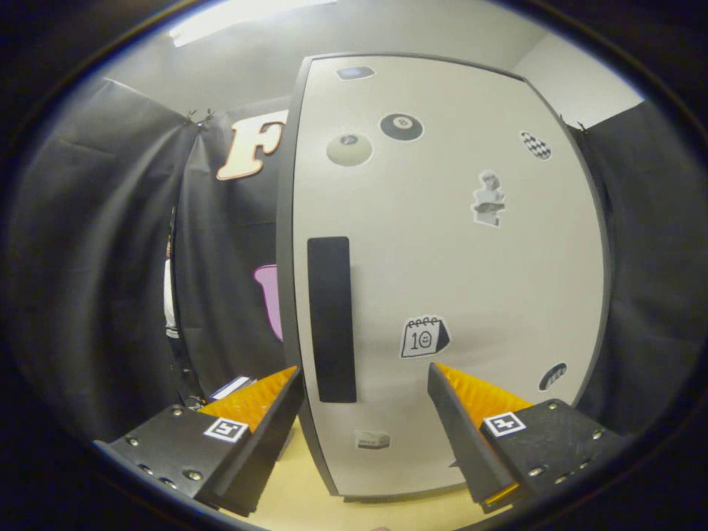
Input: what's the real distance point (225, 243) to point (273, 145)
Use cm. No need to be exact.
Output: 38
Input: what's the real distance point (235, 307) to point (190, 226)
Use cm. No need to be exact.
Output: 35
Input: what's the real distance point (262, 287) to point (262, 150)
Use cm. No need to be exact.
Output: 50
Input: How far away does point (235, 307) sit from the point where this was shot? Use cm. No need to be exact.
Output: 67
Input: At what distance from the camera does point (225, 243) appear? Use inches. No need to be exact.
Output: 26
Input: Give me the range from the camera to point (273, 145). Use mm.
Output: 657
